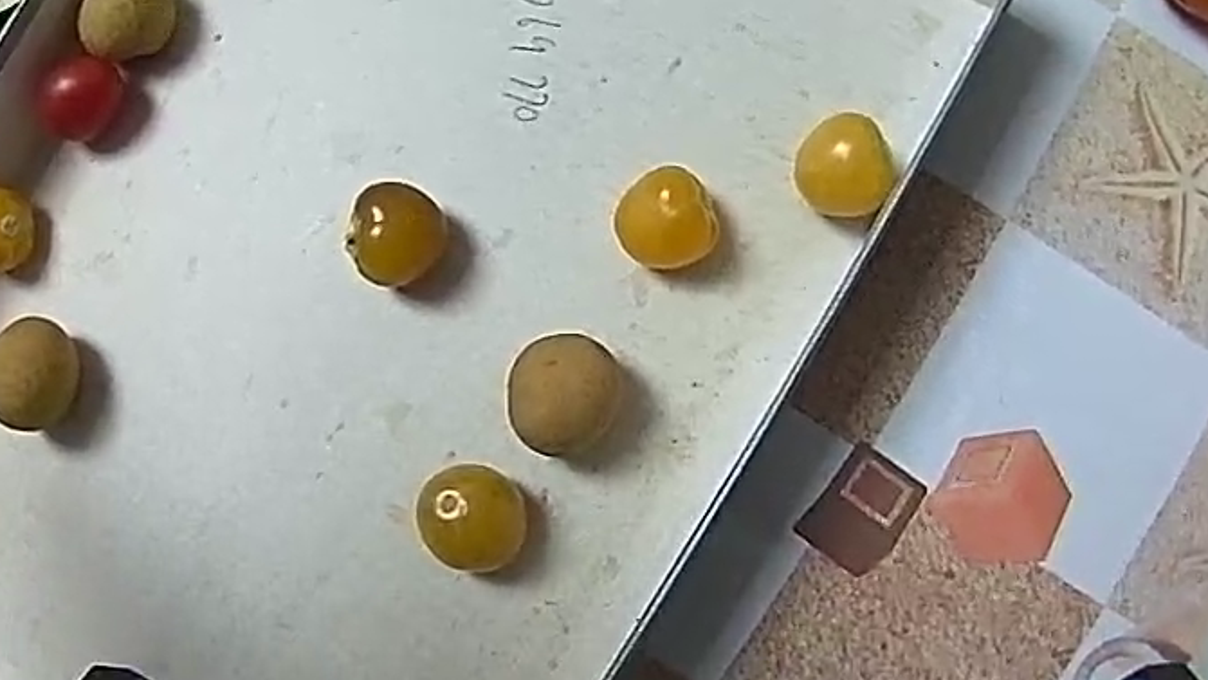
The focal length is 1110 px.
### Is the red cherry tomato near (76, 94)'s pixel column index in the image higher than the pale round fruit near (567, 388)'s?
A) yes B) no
B)

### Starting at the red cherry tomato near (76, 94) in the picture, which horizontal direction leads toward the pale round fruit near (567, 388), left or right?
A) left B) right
B)

